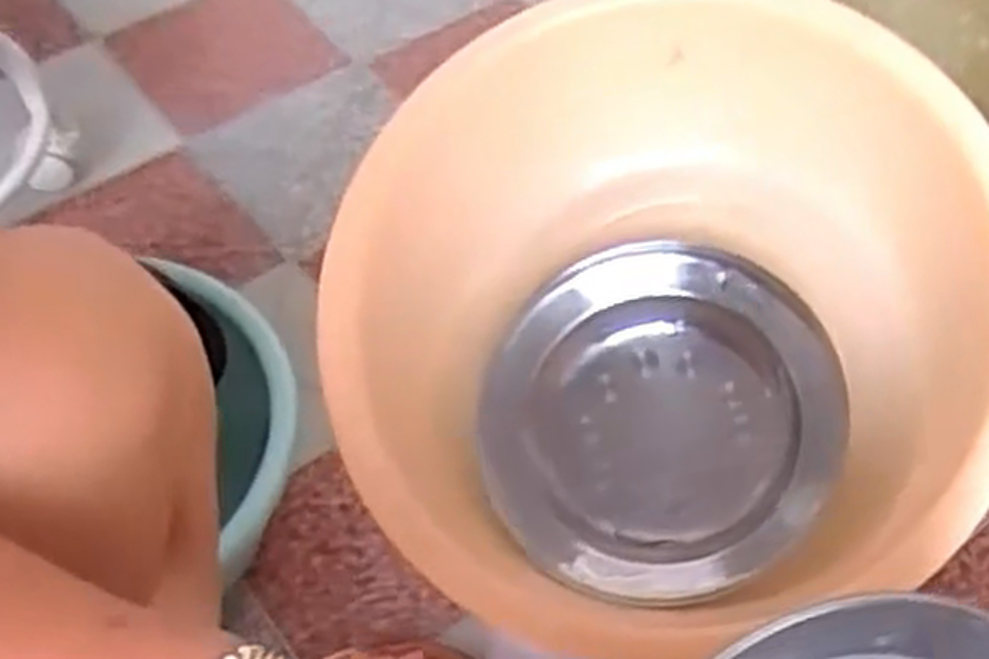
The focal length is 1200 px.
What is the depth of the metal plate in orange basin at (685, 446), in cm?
63.5
